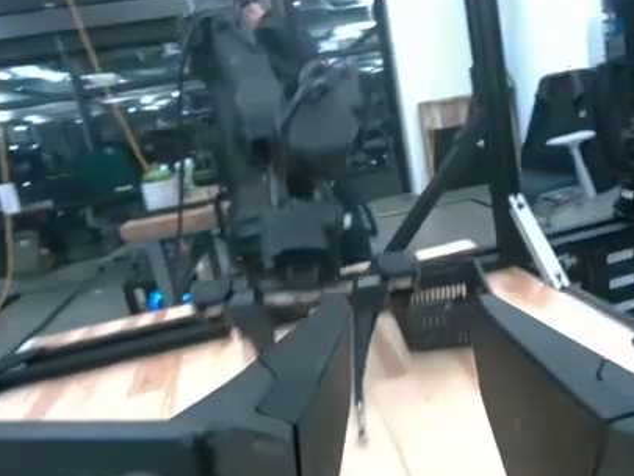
2.5 metres — is the point at column 33, row 329 closer than that to the camera? Yes or no? Answer: no
Tell me how far it is between the point at column 493, row 346 and the point at column 216, row 375. Answer in m. Roughly is fine. Answer: 0.56
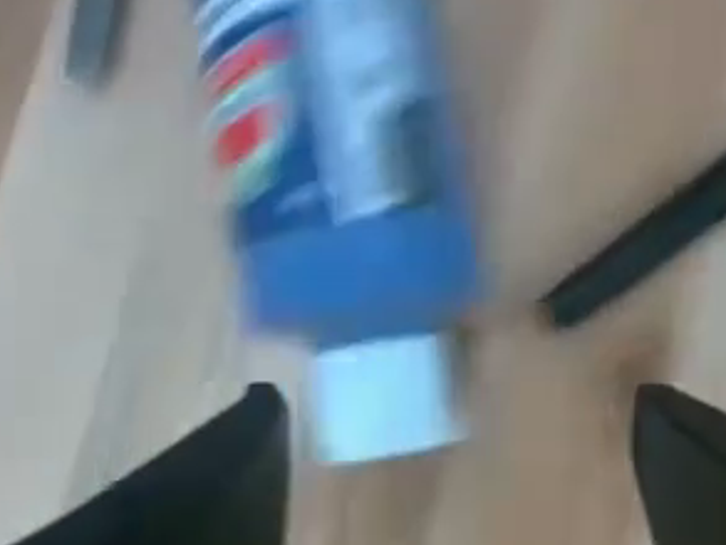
0.049 metres — is the point at column 105, row 506 closer than that to the camera? Yes or no? Answer: no
Tell me how far it is between the point at column 112, row 53 and the point at column 130, row 459. Answer in m. Roughly is fine. Answer: 0.10
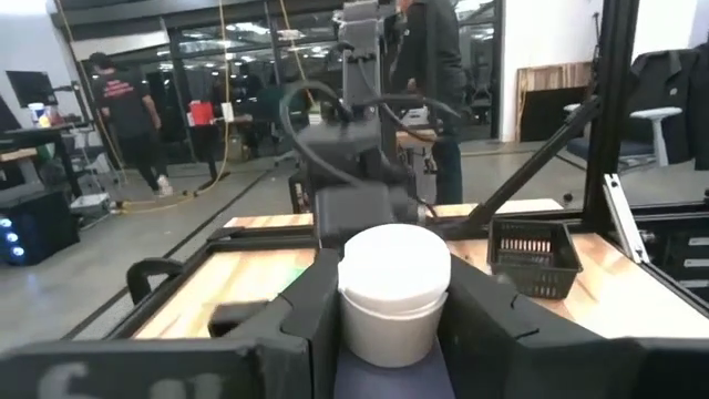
3 metres — is the point at column 644, row 182 closer than that to the camera? Yes or no? Answer: yes
Tell me how far it is between the point at column 506, row 128 and the point at column 644, row 182. Answer in m. Roughly is fine. Answer: 1.75
